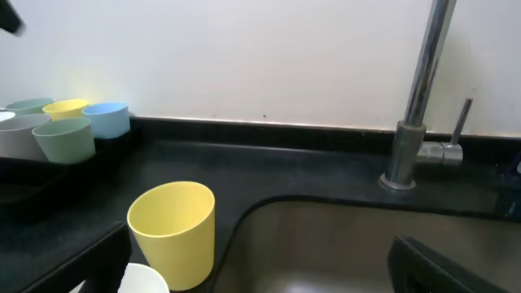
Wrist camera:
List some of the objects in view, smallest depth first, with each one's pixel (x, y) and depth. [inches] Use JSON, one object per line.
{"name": "yellow cup", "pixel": [172, 224], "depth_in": 10.9}
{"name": "metal sink", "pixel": [282, 247], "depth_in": 12.0}
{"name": "metal faucet", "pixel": [408, 141], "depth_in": 13.7}
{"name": "light green cup", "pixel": [67, 140], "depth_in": 15.2}
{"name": "black tray", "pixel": [30, 190], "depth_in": 16.0}
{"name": "gray cup", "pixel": [17, 141], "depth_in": 16.1}
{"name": "light blue cup", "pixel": [108, 120], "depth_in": 18.2}
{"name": "yellow cup", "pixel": [68, 108], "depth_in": 20.5}
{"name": "light green cup", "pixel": [35, 106], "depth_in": 21.0}

